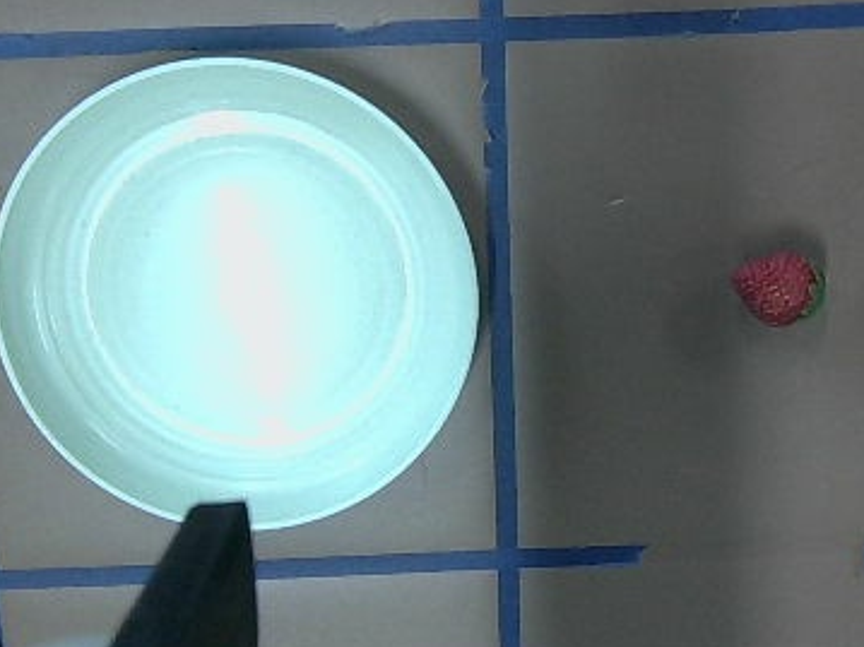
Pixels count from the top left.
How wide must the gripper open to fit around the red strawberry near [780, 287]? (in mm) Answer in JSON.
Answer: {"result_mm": 32}
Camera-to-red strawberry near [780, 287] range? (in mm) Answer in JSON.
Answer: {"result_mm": 455}
